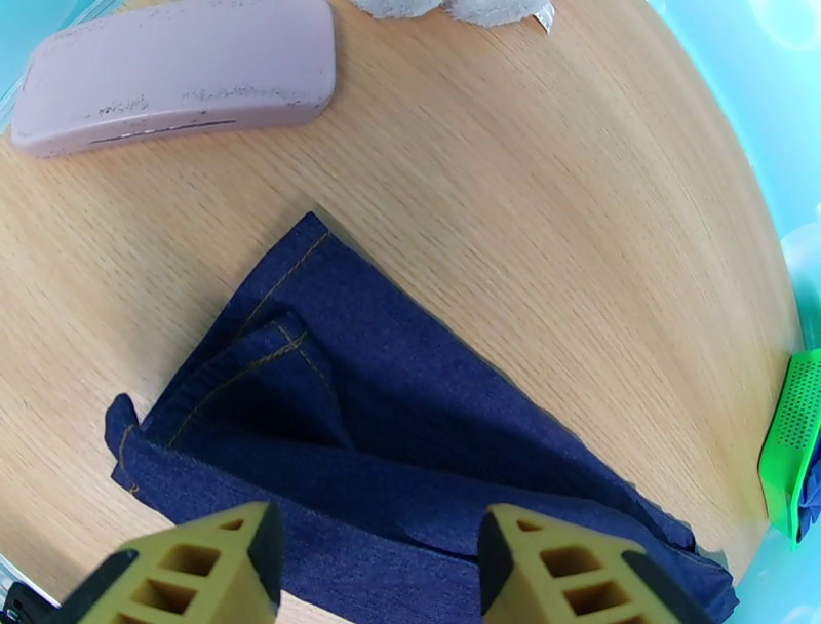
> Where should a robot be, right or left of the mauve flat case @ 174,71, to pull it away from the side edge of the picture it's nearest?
right
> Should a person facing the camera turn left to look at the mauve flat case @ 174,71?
no
